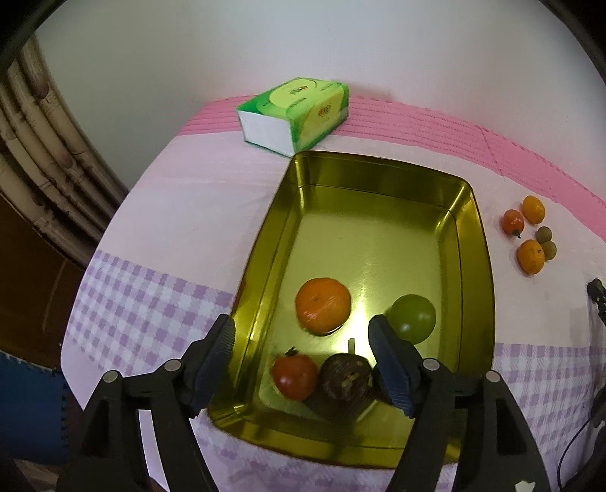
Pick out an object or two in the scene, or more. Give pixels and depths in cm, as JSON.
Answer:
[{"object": "gold tin", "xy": [477, 242], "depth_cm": 15.3}]

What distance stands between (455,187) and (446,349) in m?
0.148

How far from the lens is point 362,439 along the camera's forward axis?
12.9cm

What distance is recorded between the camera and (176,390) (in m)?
0.063

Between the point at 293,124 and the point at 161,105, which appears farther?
the point at 161,105

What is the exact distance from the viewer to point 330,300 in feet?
0.504

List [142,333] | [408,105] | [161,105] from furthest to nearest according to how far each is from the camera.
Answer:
[161,105], [408,105], [142,333]

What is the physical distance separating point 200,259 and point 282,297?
0.308ft

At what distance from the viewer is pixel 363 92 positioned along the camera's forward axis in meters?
0.341

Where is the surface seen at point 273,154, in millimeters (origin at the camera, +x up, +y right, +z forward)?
(133, -37, 281)

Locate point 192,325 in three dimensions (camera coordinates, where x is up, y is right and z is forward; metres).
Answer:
(-0.060, -0.096, 0.183)

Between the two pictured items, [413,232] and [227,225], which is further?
[227,225]

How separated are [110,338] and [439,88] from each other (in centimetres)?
60.7

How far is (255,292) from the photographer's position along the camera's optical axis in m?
0.170

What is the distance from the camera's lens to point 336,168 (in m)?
0.212

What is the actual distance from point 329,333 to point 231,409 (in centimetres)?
9.7

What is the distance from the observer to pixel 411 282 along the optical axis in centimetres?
18.3

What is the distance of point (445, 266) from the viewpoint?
187mm
